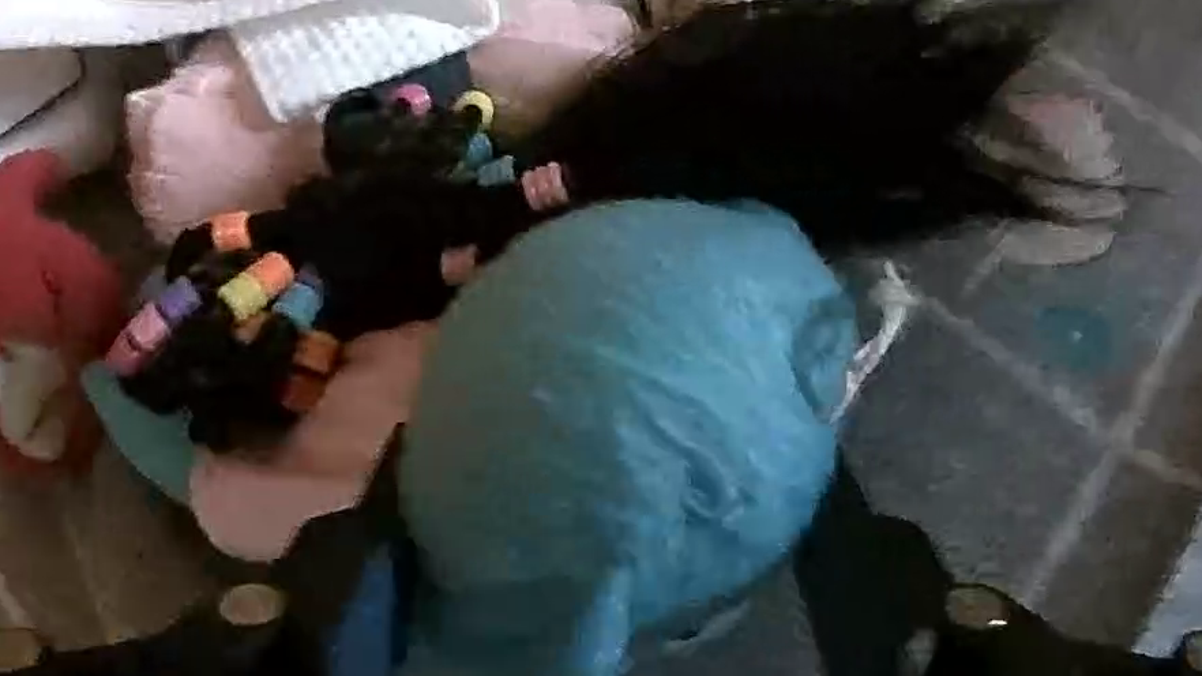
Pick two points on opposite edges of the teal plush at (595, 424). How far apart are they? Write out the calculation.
True size: about 4.9 cm
Opposite edges: (478, 275), (730, 597)
Size in pixels = sqrt((730 - 478)^2 + (597 - 275)^2) = 409 px
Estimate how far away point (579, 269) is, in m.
0.098
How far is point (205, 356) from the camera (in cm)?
13.3
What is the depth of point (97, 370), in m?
0.146
